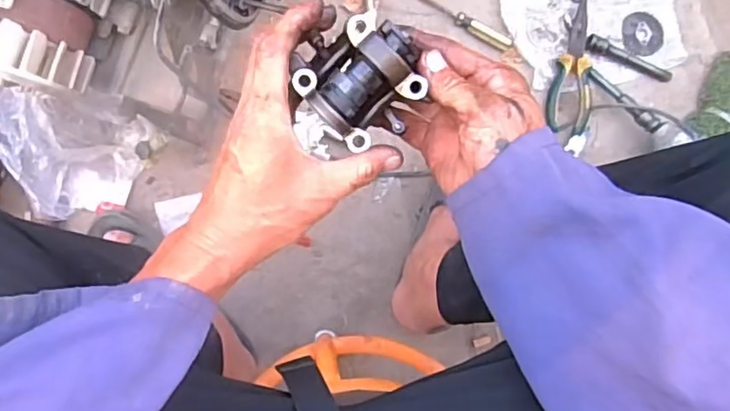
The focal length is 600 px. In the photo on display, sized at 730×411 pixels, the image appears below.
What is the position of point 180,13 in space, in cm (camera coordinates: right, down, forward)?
(-15.0, -15.6, 46.7)

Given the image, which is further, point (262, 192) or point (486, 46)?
point (486, 46)

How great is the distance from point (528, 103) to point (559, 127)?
461 millimetres

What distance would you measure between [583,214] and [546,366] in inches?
4.24

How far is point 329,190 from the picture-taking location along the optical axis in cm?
36.7

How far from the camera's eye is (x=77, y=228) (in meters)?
0.733

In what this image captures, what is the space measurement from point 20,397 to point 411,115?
29.7cm

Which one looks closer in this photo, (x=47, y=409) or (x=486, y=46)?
(x=47, y=409)

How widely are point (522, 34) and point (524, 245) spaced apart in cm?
52.0

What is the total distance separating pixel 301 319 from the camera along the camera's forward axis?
0.771 m

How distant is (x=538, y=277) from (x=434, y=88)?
13.2cm

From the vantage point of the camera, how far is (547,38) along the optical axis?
80.4 cm

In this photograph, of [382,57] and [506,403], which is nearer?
[382,57]

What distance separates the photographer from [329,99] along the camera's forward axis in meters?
0.374

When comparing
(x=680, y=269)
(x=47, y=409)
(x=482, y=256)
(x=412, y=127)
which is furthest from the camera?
(x=412, y=127)

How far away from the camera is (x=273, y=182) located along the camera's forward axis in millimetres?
354

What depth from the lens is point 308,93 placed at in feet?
1.216

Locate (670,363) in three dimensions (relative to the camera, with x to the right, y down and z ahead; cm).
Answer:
(16.7, 8.6, 34.9)

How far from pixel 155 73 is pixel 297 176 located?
26.2 centimetres

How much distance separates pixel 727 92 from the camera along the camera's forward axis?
810mm

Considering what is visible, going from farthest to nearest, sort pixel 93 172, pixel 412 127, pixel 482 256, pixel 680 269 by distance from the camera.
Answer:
1. pixel 93 172
2. pixel 412 127
3. pixel 482 256
4. pixel 680 269

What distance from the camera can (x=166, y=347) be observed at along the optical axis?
1.134 ft

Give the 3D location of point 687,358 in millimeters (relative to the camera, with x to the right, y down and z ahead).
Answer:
(174, 81, 344)
